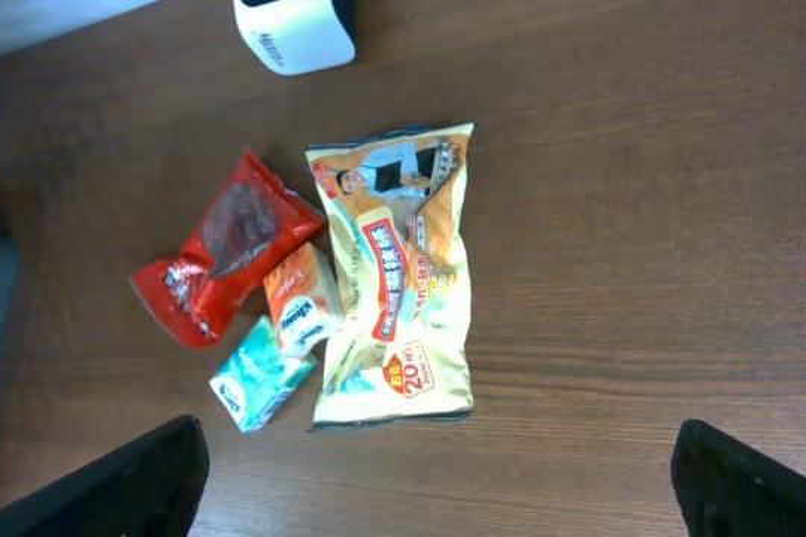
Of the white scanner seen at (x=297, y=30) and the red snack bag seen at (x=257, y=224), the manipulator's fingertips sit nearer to the red snack bag.
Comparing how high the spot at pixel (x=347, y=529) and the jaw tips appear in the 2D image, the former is lower.
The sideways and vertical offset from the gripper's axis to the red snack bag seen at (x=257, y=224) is 15 centimeters left and 6 centimeters down.
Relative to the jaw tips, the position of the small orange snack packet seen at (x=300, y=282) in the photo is higher.
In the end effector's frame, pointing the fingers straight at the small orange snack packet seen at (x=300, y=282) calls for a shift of 10 centimeters left and 8 centimeters down.
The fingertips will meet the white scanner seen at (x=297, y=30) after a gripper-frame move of 12 centimeters left, 8 centimeters up and 36 centimeters forward.
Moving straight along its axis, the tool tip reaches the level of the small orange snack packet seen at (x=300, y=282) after 24 centimeters.
